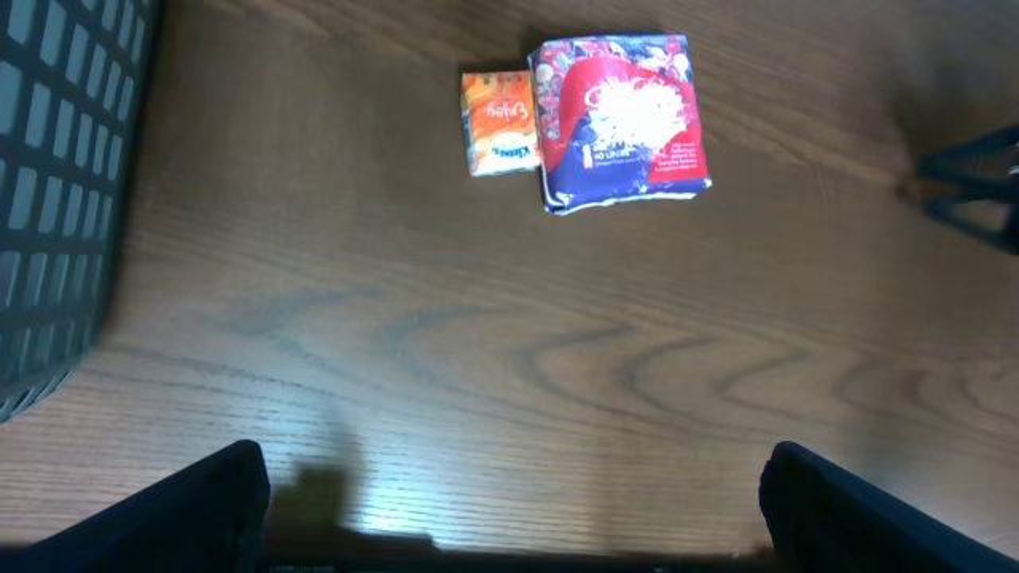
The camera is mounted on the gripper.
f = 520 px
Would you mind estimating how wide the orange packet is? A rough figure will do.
0.05 m.
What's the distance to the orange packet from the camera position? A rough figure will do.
0.39 m.
